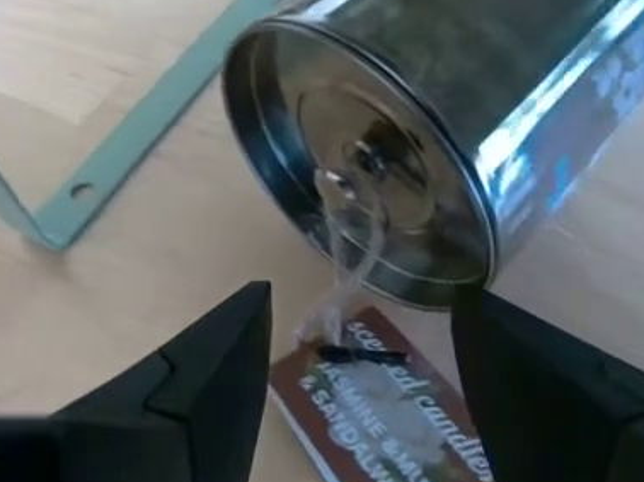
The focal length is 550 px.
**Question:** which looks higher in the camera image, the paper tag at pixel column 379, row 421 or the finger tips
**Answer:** The finger tips are higher in the camera image.

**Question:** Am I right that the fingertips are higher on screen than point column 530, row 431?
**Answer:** Yes.

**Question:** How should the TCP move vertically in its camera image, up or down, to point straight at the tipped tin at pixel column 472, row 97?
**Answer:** Go up to aim at the tipped tin at pixel column 472, row 97.

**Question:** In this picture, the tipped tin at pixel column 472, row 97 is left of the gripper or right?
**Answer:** Right!

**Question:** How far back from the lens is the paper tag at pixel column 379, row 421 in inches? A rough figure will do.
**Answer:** I'd say 5 inches.

